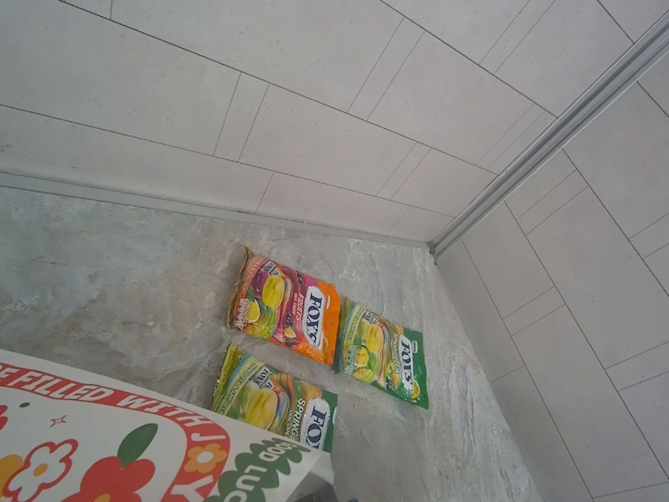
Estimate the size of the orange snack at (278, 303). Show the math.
Actual span ≈ 16.3 cm
Opposite edges: (236, 287), (338, 328)
Span in pixels = √((338 − 236)² + (328 − 287)²) = 110 px
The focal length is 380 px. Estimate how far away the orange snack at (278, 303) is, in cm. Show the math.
Distance from the camera = focal length × actual span / span in pixels = 380 × 16.3 / 110 = 56.3 cm
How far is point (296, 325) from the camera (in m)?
0.539
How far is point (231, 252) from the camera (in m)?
0.566
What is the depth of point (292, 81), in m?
0.485
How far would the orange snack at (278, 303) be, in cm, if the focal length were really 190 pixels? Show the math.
Distance from the camera = focal length × actual span / span in pixels = 190 × 16.3 / 110 = 28.2 cm
